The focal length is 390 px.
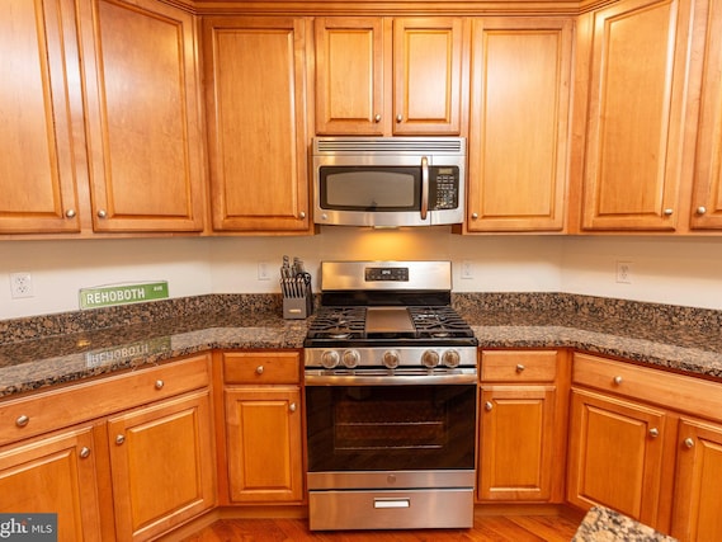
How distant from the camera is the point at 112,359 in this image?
1490mm

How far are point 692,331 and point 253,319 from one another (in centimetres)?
209

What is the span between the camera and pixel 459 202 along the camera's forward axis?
1.87 metres

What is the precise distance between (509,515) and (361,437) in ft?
2.80

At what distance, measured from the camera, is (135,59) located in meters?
1.68

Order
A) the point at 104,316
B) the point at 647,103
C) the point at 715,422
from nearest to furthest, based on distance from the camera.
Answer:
the point at 715,422
the point at 647,103
the point at 104,316

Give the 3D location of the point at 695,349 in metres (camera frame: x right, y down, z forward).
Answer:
(1.29, 0.30, 1.47)

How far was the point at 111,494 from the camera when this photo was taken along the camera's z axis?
150cm

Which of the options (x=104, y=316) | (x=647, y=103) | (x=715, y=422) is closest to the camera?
(x=715, y=422)

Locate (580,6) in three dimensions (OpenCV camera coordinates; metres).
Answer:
(1.00, -1.20, 1.76)

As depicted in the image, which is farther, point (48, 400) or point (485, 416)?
point (485, 416)

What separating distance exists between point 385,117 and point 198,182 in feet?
3.07

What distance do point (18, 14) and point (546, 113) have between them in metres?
2.10

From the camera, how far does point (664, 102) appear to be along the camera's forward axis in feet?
5.10

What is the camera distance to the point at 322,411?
1.69 m

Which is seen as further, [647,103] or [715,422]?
[647,103]

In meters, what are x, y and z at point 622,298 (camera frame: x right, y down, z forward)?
(1.37, 0.15, 2.01)

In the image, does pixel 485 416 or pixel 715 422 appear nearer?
pixel 715 422

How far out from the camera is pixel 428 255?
226 centimetres

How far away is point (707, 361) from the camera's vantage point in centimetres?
135

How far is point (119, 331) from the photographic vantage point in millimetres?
1892

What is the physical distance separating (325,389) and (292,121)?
4.06 ft

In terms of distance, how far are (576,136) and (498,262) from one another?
2.49 feet
